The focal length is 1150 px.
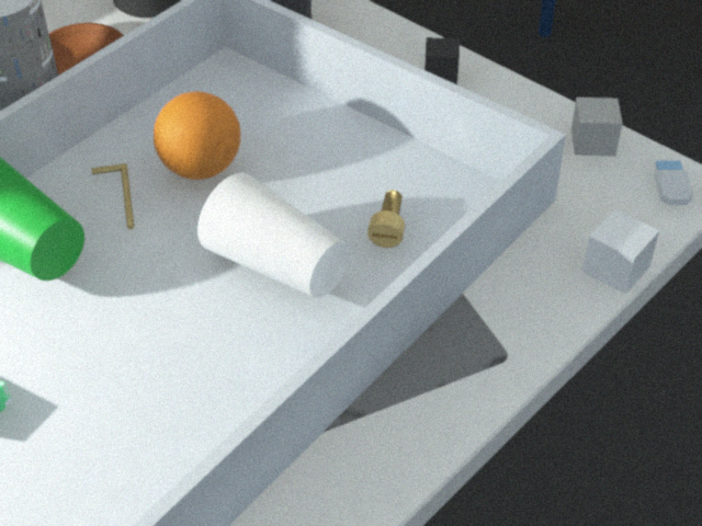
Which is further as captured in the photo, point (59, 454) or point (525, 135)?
point (525, 135)

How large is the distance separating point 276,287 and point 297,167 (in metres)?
0.153

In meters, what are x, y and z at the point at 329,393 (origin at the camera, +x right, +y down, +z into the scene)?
(-0.015, 0.094, 0.825)

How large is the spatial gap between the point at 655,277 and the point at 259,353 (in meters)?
0.335

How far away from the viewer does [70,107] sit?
1.050 metres

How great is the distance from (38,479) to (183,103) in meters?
0.350

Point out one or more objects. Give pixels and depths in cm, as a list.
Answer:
- block (442, 58): 112.5 cm
- cup (271, 237): 90.4 cm
- hex key (125, 187): 102.6 cm
- bolt (387, 221): 95.7 cm

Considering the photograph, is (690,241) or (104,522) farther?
(690,241)

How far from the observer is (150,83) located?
44.21 inches

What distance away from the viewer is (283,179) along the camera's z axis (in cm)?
104.2

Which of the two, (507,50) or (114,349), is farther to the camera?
(507,50)

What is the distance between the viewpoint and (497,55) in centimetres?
244.1

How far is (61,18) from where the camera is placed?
123.4cm

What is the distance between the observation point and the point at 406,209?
101.2 cm

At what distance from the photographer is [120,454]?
0.830 m

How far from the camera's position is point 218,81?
1.147 m

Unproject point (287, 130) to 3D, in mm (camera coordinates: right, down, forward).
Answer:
(-60, -125, 1091)

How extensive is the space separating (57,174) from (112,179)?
51 millimetres
